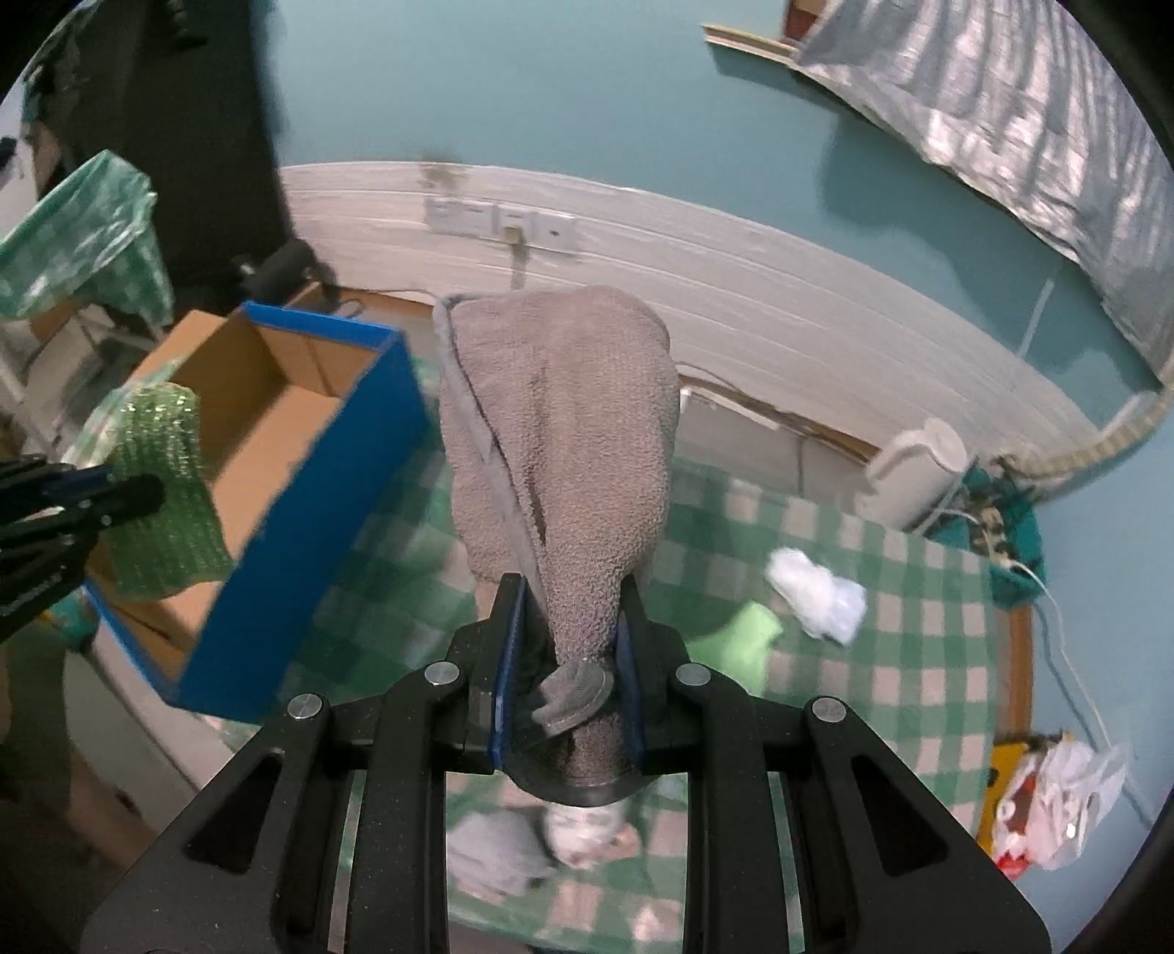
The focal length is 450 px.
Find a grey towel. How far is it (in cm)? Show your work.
Location: (560, 402)
Endpoints: (454, 516), (666, 501)
Size in pixels = sqrt((666 - 454)^2 + (516 - 501)^2) = 213 px
Real size: about 6.3 cm
Depth = focal length * real size / size in pixels = 450 * 6.3 / 213 = 13.3 cm
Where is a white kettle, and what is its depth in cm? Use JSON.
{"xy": [915, 468], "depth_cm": 64.1}
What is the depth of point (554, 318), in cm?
17.2
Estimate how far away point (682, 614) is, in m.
0.335
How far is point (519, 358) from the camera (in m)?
0.160
